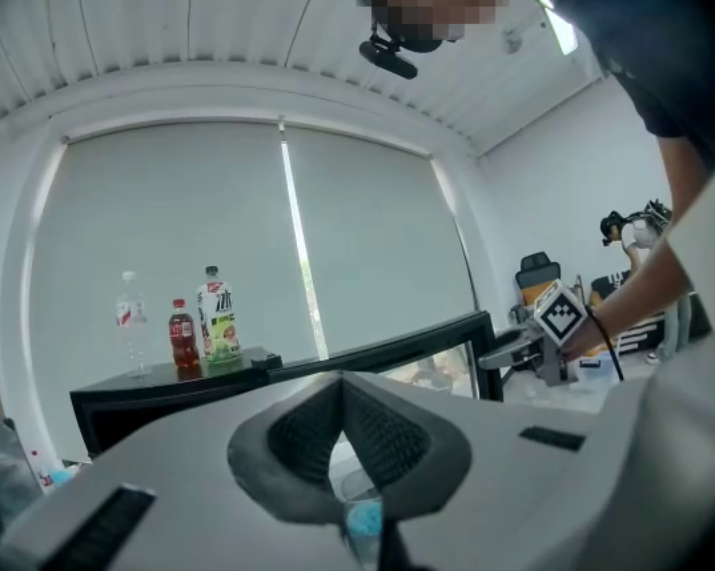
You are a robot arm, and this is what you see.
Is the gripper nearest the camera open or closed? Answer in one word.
Closed
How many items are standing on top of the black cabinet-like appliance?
Three items
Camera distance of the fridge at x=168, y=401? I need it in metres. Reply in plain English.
Relative to the camera, the fridge at x=168, y=401 sits at a depth of 0.21 m.
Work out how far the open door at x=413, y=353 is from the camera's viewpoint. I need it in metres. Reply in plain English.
From the viewpoint of this photo, the open door at x=413, y=353 is 0.31 m away.
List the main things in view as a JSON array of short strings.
["bottles", "black appliance with a glass door", "window blinds", "gripper", "black-and-white square marker", "person", "office chair"]
